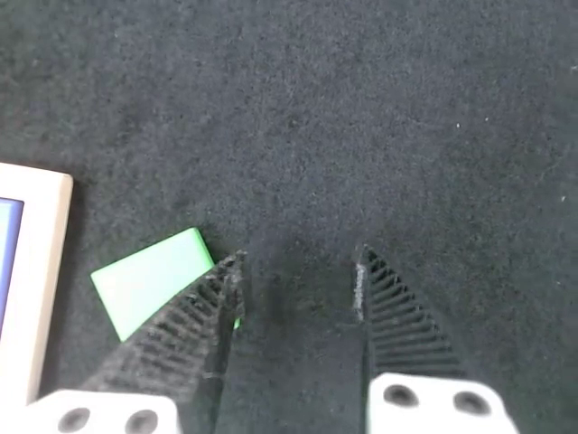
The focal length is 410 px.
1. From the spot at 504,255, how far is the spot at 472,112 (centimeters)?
Somewhere around 5 centimeters.
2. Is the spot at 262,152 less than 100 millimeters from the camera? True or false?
false
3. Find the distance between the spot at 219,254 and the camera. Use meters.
Depth: 0.14 meters.
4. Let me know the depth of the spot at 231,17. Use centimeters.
I'd estimate 14 centimeters.
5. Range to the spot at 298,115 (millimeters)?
Depth: 142 millimeters.
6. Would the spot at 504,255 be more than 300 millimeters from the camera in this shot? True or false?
false
